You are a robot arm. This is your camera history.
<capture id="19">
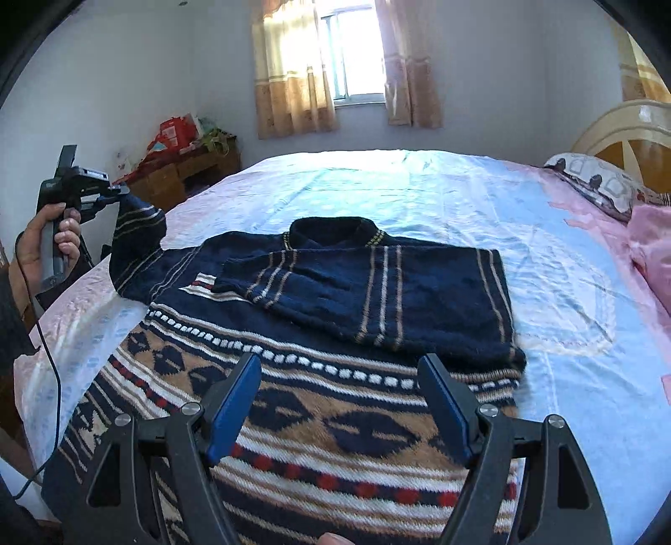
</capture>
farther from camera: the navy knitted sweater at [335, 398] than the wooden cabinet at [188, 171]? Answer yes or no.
No
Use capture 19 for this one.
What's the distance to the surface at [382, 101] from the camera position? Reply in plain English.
Measured from the camera, the surface at [382, 101] is 60.0 inches away.
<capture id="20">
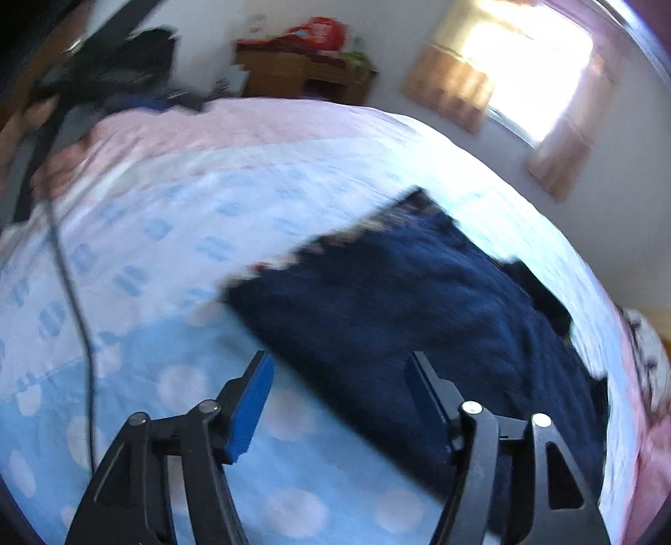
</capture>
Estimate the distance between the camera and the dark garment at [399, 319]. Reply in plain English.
The scene depth at the dark garment at [399, 319] is 6.6 inches.
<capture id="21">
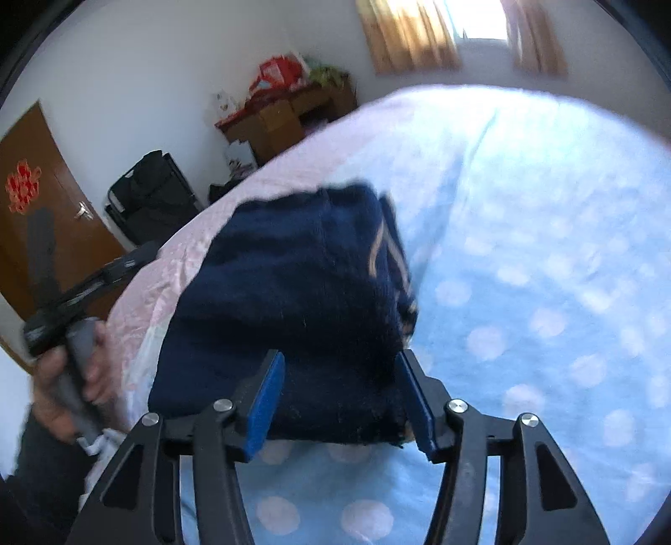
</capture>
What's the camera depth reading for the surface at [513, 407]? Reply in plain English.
Judging by eye, the surface at [513, 407] is 4.3 inches from the camera.
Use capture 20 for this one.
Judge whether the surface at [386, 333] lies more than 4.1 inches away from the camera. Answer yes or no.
Yes
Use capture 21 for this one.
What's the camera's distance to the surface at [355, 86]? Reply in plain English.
The scene depth at the surface at [355, 86] is 67.4 inches.
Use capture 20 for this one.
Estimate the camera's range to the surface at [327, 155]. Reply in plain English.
The camera sees the surface at [327, 155] at a depth of 13.1 inches.
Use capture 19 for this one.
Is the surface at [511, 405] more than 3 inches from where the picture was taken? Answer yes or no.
Yes
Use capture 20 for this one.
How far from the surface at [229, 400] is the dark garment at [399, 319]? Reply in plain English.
The distance separating the dark garment at [399, 319] and the surface at [229, 400] is roughly 4.8 inches.
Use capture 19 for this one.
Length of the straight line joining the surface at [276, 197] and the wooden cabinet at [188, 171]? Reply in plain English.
Measured in 3D, the distance from the surface at [276, 197] to the wooden cabinet at [188, 171] is 61.1 inches.
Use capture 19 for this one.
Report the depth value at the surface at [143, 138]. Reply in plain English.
Looking through the camera, the surface at [143, 138] is about 57.5 inches away.
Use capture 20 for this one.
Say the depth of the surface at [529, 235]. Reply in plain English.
The surface at [529, 235] is at a depth of 19.2 inches.
